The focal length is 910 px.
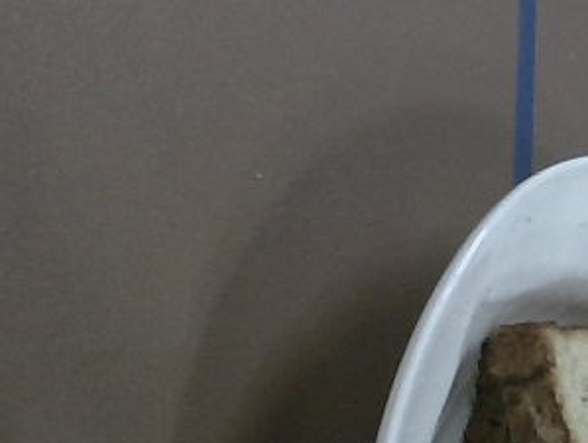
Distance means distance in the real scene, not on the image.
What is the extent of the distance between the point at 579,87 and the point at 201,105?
16.6 centimetres

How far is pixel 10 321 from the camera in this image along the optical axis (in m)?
0.15

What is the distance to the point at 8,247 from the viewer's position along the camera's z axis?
0.16 metres

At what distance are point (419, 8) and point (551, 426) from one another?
116mm

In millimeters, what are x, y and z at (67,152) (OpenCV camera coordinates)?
(-40, -12, 167)

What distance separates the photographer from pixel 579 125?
0.30 metres

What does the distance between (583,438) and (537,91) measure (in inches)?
5.05

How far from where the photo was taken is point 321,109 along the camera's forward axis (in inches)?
8.45

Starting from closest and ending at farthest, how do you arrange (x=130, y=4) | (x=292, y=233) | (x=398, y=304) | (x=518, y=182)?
(x=130, y=4)
(x=292, y=233)
(x=398, y=304)
(x=518, y=182)

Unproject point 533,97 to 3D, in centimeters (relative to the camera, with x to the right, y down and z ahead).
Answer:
(7.5, -3.9, 28.4)

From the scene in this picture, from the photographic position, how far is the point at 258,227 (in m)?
0.20

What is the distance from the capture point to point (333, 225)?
0.21 meters

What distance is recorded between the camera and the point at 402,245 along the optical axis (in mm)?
230

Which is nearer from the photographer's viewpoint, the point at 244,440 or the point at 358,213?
the point at 244,440

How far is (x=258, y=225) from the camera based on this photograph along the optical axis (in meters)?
0.20

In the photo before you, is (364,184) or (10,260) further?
(364,184)

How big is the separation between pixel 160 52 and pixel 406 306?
0.09 m

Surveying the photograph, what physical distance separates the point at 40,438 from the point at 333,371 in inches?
2.86

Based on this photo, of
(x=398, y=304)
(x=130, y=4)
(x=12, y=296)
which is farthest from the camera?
(x=398, y=304)

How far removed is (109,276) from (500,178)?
0.448 feet

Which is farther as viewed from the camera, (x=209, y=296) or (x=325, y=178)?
(x=325, y=178)

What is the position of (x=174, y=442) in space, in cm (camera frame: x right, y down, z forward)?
(-2.3, 4.2, 17.5)

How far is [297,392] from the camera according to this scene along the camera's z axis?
0.650ft
